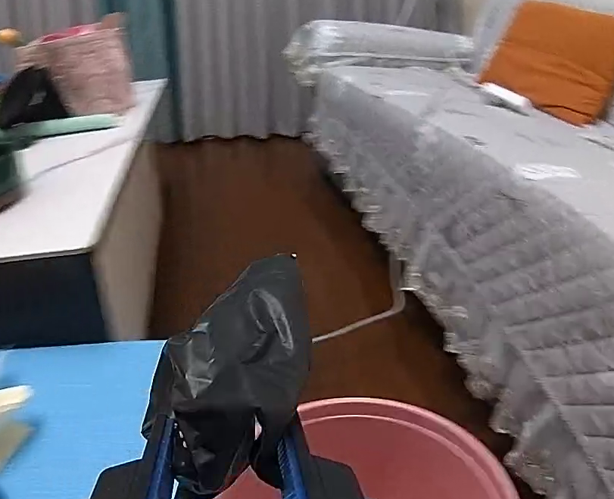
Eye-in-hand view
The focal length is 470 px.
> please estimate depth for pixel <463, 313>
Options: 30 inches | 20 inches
30 inches
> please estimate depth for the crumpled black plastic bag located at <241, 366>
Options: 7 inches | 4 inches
4 inches
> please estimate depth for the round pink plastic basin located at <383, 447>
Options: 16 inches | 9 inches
16 inches
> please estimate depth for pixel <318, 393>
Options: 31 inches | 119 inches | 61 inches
31 inches
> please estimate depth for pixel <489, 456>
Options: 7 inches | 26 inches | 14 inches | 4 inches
14 inches
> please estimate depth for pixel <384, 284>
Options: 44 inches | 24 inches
44 inches
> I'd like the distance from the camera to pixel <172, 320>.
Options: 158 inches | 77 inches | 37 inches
37 inches
